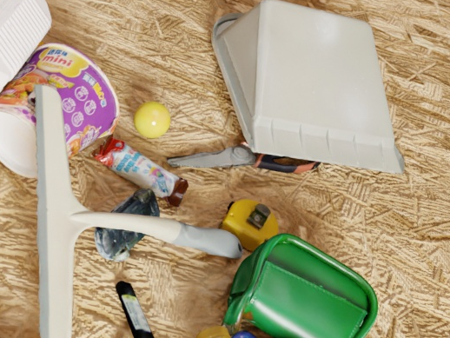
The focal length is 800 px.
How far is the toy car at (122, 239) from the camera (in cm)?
76.3
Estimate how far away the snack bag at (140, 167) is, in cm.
82.6
